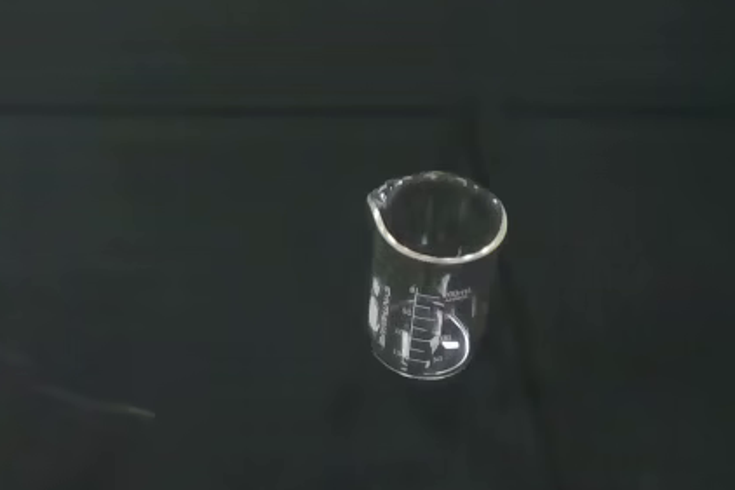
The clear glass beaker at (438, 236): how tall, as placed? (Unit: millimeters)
92 millimetres.
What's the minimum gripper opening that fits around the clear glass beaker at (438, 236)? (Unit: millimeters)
62 millimetres.
